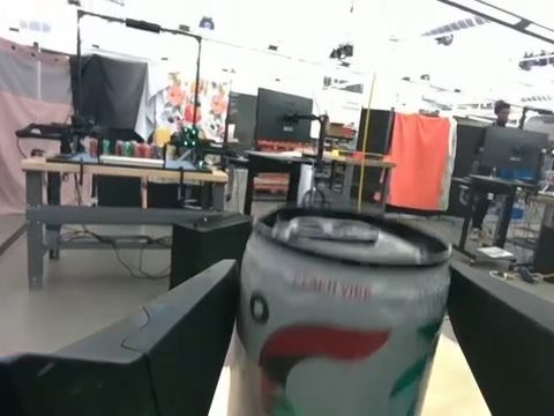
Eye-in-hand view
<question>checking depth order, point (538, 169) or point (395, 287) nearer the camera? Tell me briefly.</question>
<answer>Of point (538, 169) and point (395, 287), the camera is closer to point (395, 287).</answer>
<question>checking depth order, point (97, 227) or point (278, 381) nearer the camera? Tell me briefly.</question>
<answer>Of point (97, 227) and point (278, 381), the camera is closer to point (278, 381).</answer>
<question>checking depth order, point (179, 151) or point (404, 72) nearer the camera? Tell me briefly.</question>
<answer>Of point (179, 151) and point (404, 72), the camera is closer to point (179, 151).</answer>
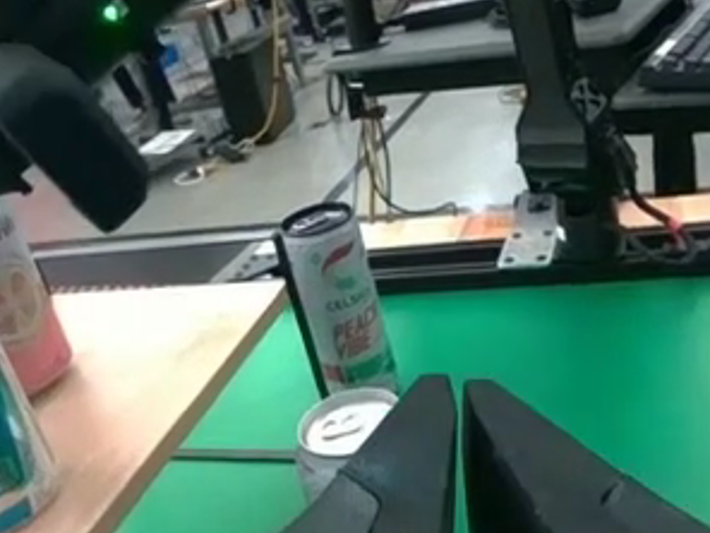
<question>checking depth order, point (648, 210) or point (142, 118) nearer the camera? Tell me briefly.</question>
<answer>Of point (648, 210) and point (142, 118), the camera is closer to point (648, 210).</answer>
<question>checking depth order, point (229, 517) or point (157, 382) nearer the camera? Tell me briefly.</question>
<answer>Of point (229, 517) and point (157, 382), the camera is closer to point (157, 382).</answer>
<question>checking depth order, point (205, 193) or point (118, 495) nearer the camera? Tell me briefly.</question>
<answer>Of point (205, 193) and point (118, 495), the camera is closer to point (118, 495).</answer>
